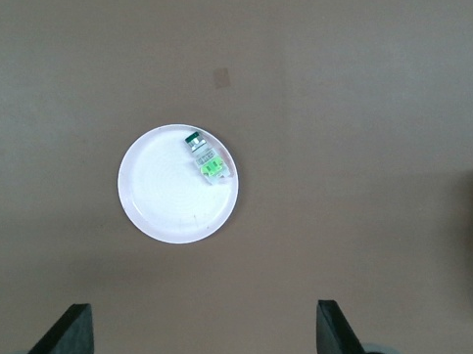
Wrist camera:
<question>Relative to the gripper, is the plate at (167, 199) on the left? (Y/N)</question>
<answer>Y</answer>
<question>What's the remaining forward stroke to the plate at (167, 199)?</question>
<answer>43.4 cm</answer>
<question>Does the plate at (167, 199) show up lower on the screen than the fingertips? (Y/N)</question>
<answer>N</answer>
